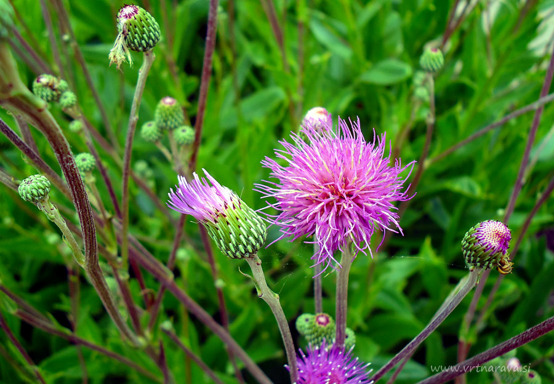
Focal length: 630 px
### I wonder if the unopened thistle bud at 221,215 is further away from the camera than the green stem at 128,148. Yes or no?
no

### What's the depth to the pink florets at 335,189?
17.7 cm

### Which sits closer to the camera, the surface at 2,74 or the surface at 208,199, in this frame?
the surface at 2,74

